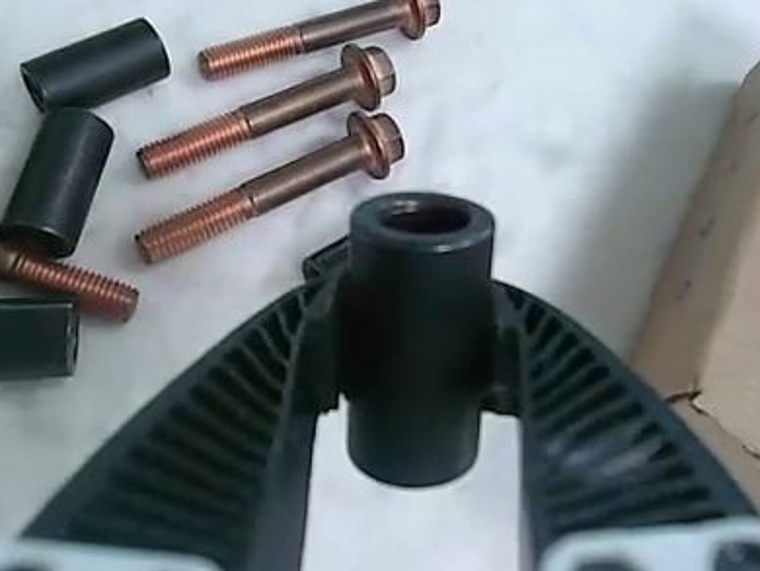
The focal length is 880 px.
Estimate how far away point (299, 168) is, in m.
0.242
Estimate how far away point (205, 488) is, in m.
0.089
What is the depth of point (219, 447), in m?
0.095
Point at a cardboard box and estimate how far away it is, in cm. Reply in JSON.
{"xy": [751, 188], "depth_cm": 24.3}
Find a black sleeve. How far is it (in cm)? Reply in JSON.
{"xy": [419, 363], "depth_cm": 12.2}
